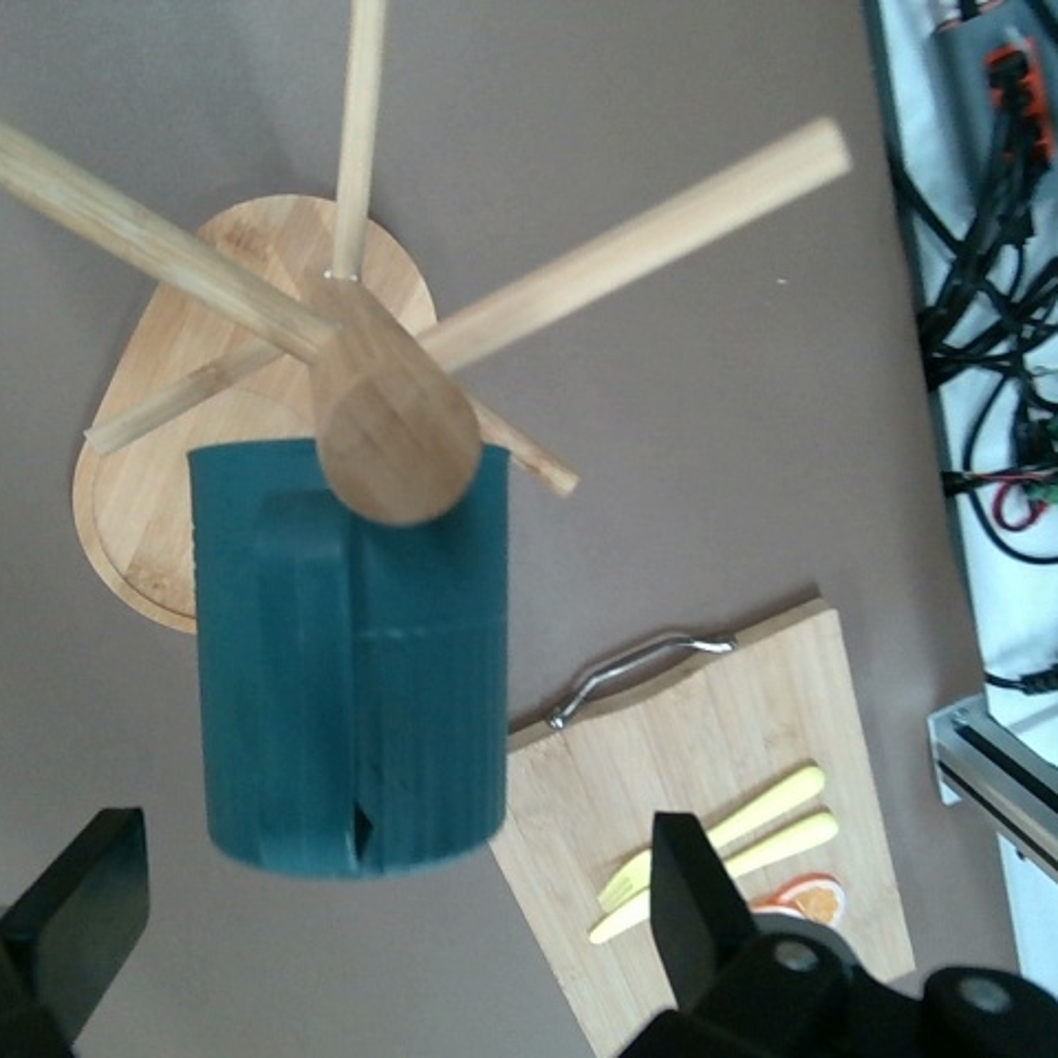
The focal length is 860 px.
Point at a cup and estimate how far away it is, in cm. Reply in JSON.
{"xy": [349, 633], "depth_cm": 16.1}
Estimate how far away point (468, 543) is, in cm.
17.1
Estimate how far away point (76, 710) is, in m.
0.444
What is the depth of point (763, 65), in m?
0.392
